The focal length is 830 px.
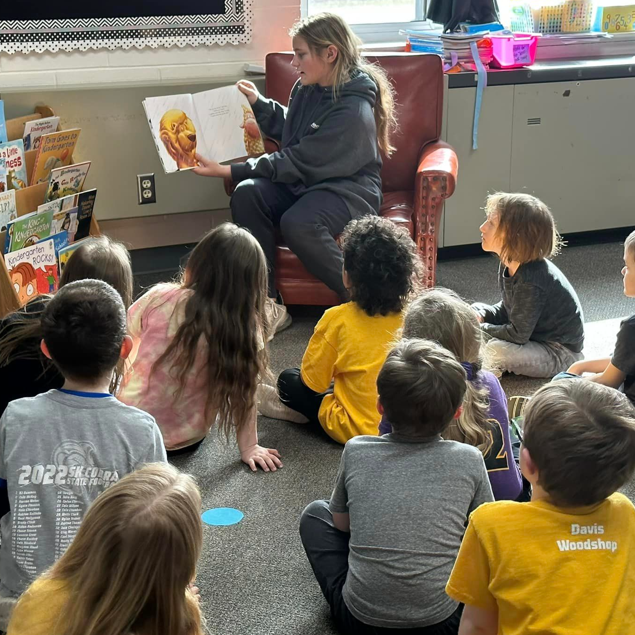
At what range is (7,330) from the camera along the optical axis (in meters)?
1.78

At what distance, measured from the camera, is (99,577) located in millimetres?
979

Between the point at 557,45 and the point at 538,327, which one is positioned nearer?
the point at 538,327

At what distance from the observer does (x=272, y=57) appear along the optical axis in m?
3.56

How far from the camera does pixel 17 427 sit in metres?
1.45

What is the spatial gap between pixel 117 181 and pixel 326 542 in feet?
7.91

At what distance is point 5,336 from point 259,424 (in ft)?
3.30

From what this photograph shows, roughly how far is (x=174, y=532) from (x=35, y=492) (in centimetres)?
54

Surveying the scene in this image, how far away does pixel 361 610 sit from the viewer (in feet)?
5.04

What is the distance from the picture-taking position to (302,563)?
1919 millimetres

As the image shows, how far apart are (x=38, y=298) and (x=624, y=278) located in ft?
5.21

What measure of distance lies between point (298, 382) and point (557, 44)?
2.70 meters

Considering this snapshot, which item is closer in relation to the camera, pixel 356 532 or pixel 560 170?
pixel 356 532

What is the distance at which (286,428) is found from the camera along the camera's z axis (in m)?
2.56

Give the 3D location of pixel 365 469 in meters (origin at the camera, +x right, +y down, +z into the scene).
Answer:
(0.09, 0.28, 1.50)

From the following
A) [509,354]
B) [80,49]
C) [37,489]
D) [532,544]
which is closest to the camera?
[532,544]

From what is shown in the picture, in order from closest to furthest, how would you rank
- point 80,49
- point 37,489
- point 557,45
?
point 37,489
point 80,49
point 557,45

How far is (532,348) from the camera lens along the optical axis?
9.18 ft

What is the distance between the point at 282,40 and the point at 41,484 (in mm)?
2882

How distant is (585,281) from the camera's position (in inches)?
148

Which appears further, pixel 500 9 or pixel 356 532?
pixel 500 9

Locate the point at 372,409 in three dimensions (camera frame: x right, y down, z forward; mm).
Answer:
(152, 254, 2275)

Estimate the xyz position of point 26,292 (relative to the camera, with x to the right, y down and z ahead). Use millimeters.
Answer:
(-1049, -92, 2984)
